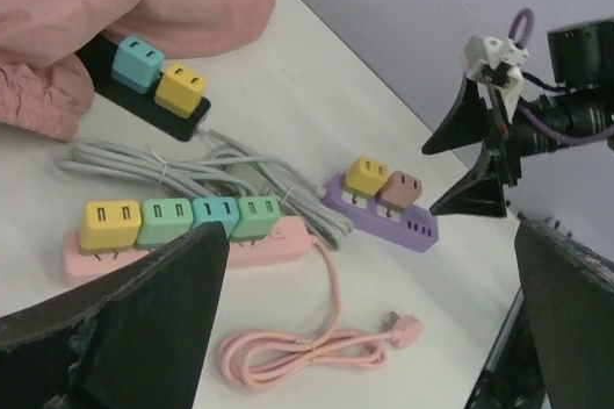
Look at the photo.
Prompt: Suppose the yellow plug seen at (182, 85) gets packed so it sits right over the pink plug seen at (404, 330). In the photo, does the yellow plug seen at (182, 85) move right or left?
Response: Right.

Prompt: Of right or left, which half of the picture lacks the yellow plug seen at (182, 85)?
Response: Right.

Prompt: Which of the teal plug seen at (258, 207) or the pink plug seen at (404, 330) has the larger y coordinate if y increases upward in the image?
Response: The teal plug.

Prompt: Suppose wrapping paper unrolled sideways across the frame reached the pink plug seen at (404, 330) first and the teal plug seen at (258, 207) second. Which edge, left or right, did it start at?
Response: Right.

